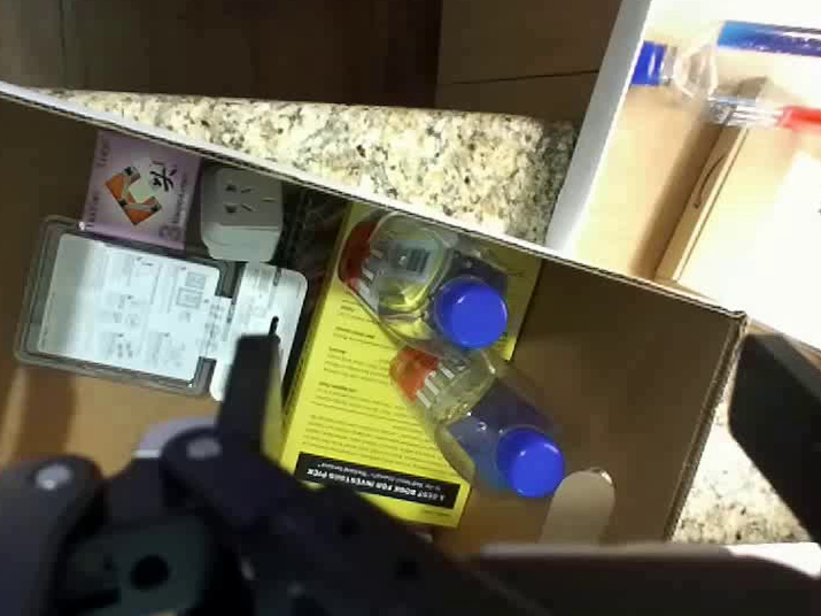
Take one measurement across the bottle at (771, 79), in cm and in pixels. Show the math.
Real size ≈ 6.8 cm
Endpoints: (767, 127), (776, 26)
Apparent size = sqrt((776 - 767)^2 + (127 - 26)^2) = 101 px
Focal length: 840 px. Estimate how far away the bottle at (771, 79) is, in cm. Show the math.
Depth = focal length * real size / apparent size = 840 * 6.8 / 101 = 56.6 cm
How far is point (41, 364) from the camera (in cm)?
56.0
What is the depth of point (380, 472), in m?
0.59
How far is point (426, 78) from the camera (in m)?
1.46
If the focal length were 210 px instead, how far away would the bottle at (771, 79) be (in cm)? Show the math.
Depth = focal length * real size / apparent size = 210 * 6.8 / 101 = 14.1 cm
